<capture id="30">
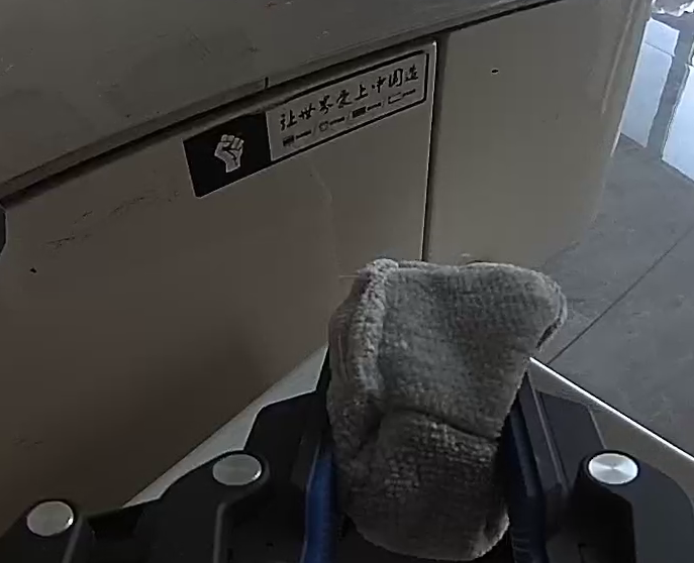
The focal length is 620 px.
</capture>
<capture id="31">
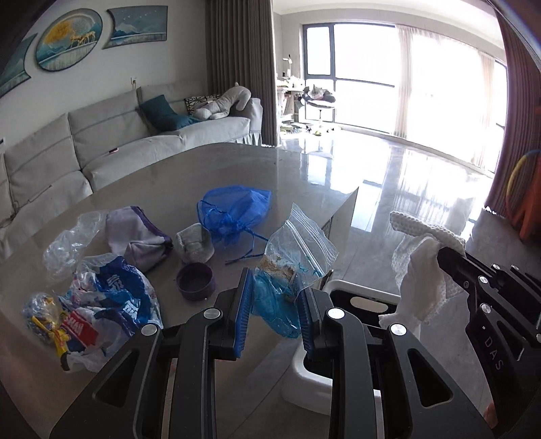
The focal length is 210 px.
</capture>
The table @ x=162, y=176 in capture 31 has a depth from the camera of 55.7 cm.
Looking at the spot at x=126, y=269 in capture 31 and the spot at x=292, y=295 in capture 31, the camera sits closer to the spot at x=292, y=295 in capture 31.
